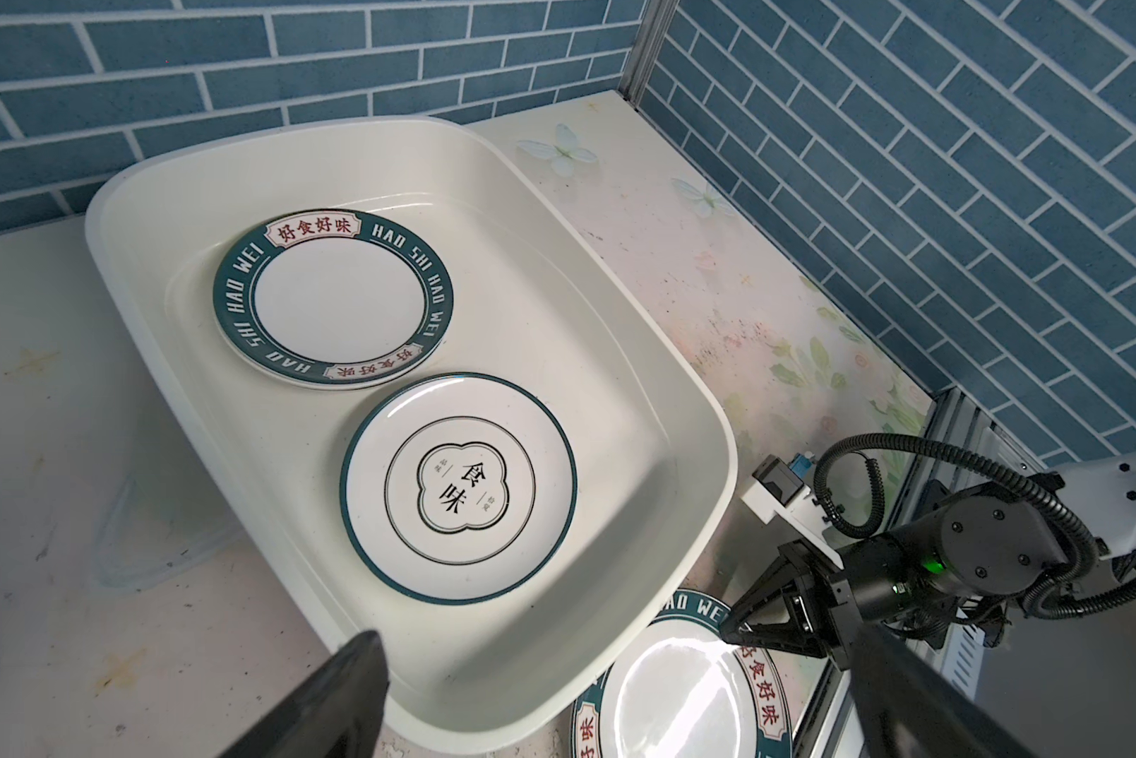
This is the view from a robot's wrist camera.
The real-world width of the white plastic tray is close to 18.2 inches.
